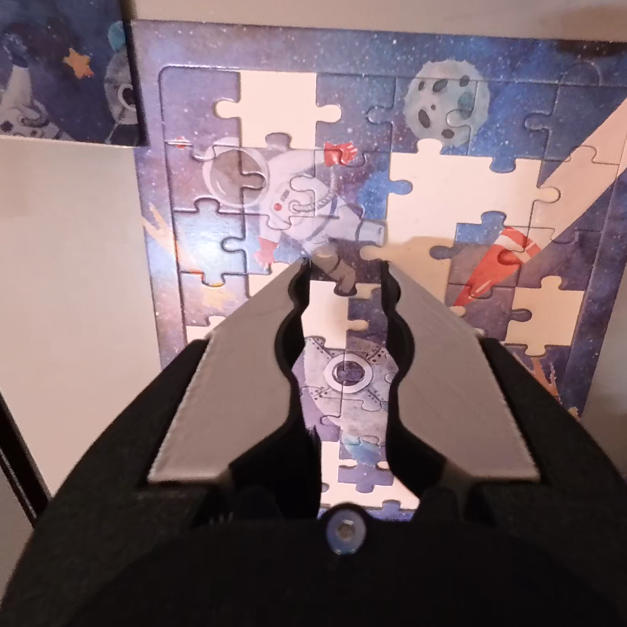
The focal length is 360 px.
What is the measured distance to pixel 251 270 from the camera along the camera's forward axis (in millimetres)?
168

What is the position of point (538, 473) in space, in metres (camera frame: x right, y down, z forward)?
(0.040, 0.028, 0.060)

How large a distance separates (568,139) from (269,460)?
0.16 meters

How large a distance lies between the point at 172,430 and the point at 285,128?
12.3cm

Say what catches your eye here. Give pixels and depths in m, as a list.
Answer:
- space jigsaw board [386,43]: 0.129 m

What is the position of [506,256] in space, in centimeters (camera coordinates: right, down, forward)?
(8.7, -2.5, 15.0)

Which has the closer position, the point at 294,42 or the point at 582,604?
the point at 582,604

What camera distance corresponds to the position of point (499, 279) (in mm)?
154

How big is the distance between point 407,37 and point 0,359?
0.24 metres

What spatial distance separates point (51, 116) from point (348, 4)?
0.365 feet

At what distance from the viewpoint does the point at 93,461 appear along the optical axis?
70 mm

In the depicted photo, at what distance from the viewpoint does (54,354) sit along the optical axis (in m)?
0.20

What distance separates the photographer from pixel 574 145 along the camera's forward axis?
0.431ft

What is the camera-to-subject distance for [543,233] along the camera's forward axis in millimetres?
144

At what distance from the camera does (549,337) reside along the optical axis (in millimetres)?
160

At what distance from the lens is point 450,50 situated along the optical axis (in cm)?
12.7
